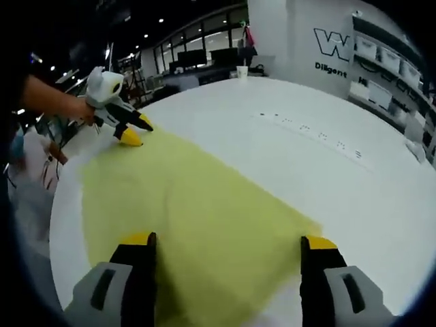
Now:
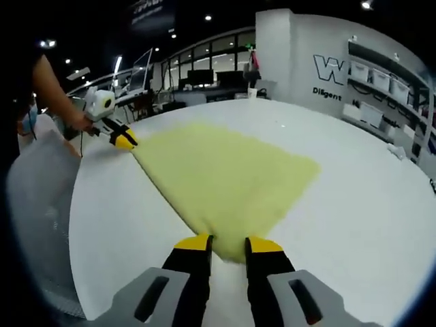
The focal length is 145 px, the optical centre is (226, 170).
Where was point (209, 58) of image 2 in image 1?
[202, 38]
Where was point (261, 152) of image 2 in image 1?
[213, 201]
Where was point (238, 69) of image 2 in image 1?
[233, 46]
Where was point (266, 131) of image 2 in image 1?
[241, 138]
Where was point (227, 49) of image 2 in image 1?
[219, 27]
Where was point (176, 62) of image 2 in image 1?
[169, 45]
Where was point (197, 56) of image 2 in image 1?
[189, 37]
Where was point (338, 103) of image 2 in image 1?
[343, 80]
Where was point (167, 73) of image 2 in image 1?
[160, 58]
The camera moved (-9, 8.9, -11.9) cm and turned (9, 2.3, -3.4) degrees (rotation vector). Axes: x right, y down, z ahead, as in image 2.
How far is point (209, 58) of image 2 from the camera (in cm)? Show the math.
In image 1: (202, 38)
Lens distortion: too large to triangulate
Depth by eye ~ 351.9 cm
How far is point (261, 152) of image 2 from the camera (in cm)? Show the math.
In image 1: (213, 201)
Lens distortion: small
Corrected for the turn = (213, 201) rotated by (-9, -2.3, 3.4) degrees = (204, 225)
Parallax in y = 225 - 152 = 73 px
Pixels from centre = 225 - 170 = 55 px
Depth = (focal length * move down - pixels from centre * move ahead) / parallax = (145 * 8.9 - 55 * (-11.9)) / 73 = (1290.5 - (-654.5)) / 73 = 1945 / 73 = 26.6 cm
